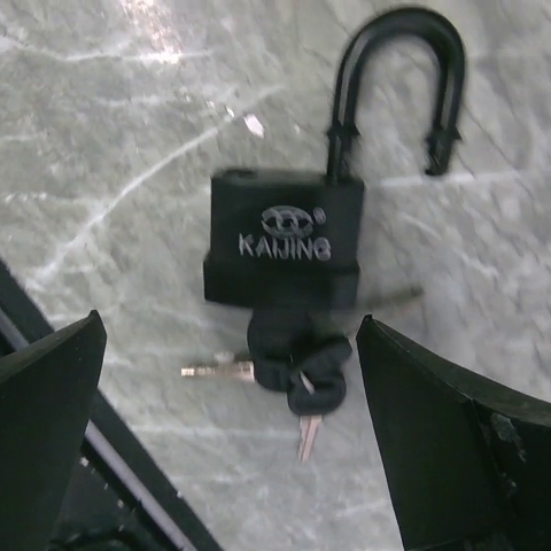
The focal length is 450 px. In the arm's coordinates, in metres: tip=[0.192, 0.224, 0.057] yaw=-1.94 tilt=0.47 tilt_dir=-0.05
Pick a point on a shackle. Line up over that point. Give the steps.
Shackle: pixel (424, 23)
Spot straight below the gripper: (238, 303)
Offset right in the picture ≈ 0.055 m
Offset up in the picture ≈ 0.091 m
Picture right, in the arm's axes = (cos(yaw), sin(yaw)) = (cos(-1.94), sin(-1.94)) = (-0.361, -0.933)
Picture up, in the arm's axes = (-sin(yaw), cos(yaw)) = (0.933, -0.361)
Move = offset right × picture right + offset up × picture up = 0.055 × (-0.361, -0.933) + 0.091 × (0.933, -0.361) = (0.065, -0.084) m
Goal = tip + move = (0.192, 0.224) + (0.065, -0.084) = (0.257, 0.140) m
Length of the move = √(0.065² + (-0.084)²) = 0.106 m
Lined up to begin with (within 0.02 m)? 0.106 ≥ 0.02, so no
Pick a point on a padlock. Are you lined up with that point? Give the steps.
Padlock: pixel (286, 226)
Spot straight below the gripper: (238, 303)
Offset right in the picture ≈ 0.017 m
Offset up in the picture ≈ 0.029 m
Picture right, in the arm's axes = (cos(yaw), sin(yaw)) = (cos(-1.94), sin(-1.94)) = (-0.361, -0.933)
Picture up, in the arm's axes = (-sin(yaw), cos(yaw)) = (0.933, -0.361)
Move = offset right × picture right + offset up × picture up = 0.017 × (-0.361, -0.933) + 0.029 × (0.933, -0.361) = (0.021, -0.026) m
Goal = tip + move = (0.192, 0.224) + (0.021, -0.026) = (0.213, 0.198) m
Length of the move = √(0.021² + (-0.026)²) = 0.033 m
Lined up (within 0.02 m)? 0.033 ≥ 0.02, so no
